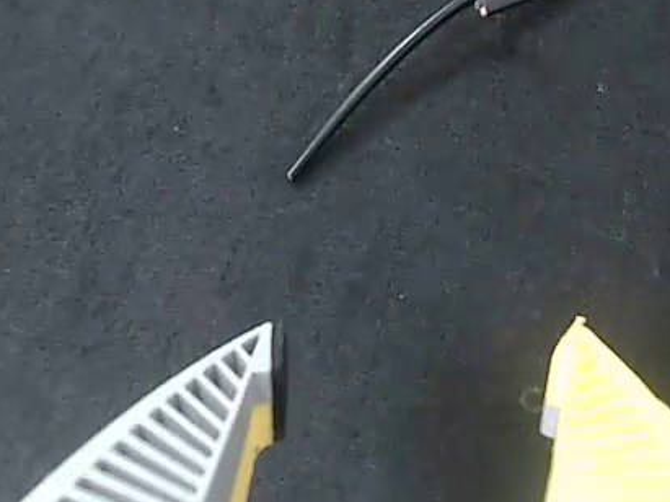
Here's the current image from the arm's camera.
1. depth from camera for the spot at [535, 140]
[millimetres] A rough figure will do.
194
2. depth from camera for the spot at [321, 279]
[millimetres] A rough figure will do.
186
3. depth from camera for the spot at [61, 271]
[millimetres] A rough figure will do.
189
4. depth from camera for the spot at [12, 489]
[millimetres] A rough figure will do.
176
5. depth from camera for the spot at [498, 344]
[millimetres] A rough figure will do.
180
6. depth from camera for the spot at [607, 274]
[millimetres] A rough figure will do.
184
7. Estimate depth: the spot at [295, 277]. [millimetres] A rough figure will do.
186
